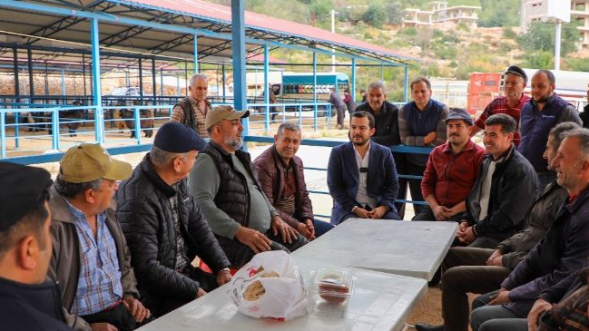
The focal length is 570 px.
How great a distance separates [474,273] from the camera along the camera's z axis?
118 inches

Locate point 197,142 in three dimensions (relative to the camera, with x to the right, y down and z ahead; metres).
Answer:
(-0.48, -0.11, 2.83)

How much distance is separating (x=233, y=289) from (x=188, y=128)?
1.06 m

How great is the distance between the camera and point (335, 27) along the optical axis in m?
68.4

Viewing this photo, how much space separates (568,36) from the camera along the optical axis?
192 feet

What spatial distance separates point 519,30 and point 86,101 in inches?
2364

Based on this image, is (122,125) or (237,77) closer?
(237,77)

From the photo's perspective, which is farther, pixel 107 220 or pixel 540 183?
pixel 540 183

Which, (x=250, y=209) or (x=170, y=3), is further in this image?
(x=170, y=3)

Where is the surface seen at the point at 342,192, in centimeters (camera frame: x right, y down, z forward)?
(38, 22, 449)

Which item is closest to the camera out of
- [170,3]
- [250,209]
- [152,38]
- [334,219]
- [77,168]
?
[77,168]

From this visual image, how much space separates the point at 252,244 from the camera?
11.3 feet

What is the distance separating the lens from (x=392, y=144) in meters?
5.24

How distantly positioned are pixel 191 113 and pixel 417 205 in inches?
101

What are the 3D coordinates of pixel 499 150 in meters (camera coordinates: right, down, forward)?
(1.35, -0.09, 3.74)

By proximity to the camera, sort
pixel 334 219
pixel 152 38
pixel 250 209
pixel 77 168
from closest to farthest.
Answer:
pixel 77 168
pixel 250 209
pixel 334 219
pixel 152 38

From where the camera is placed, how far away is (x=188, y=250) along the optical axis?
3.13 metres

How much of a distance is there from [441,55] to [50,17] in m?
53.8

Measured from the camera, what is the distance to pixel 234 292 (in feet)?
6.89

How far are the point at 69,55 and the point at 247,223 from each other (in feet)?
64.2

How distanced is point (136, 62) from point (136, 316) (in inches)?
999

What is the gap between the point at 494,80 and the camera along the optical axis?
26152mm

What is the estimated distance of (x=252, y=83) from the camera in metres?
37.5
